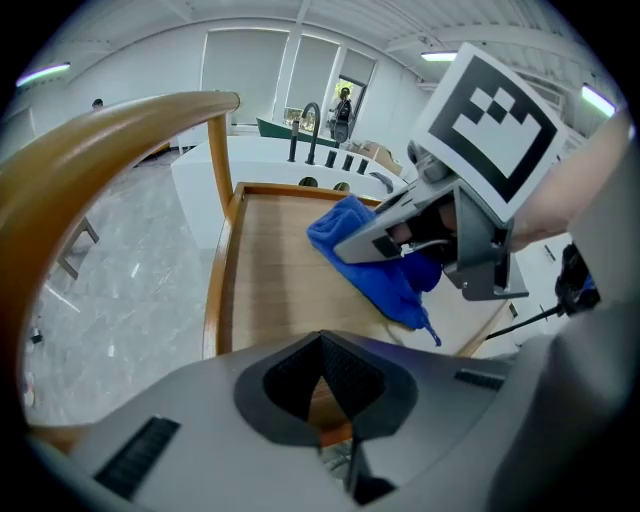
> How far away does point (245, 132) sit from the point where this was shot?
Around 95.7 in.
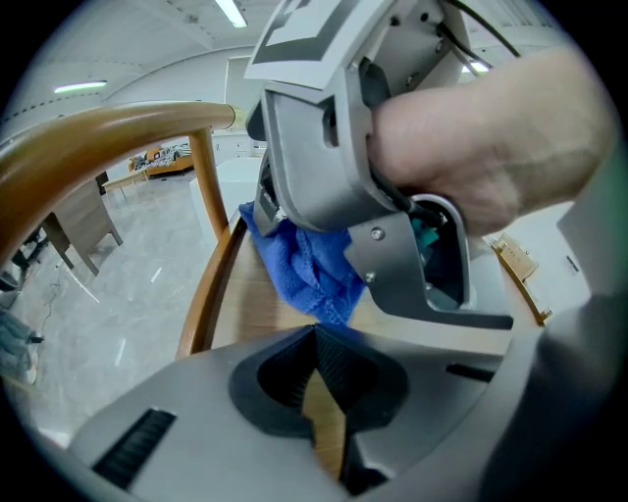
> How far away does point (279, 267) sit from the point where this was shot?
Around 4.9 in.
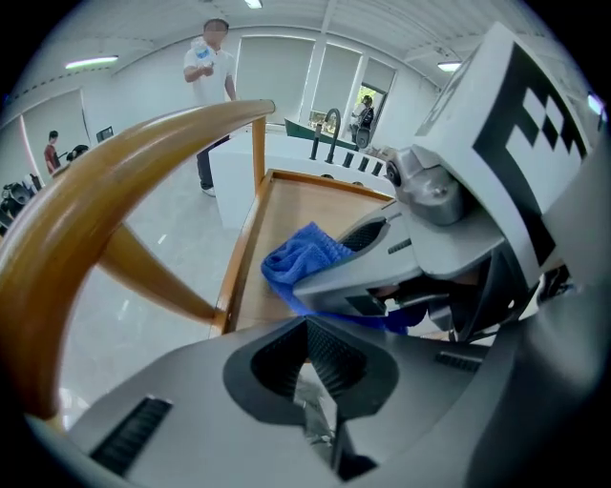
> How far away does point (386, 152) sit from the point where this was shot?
Around 95.0 in.
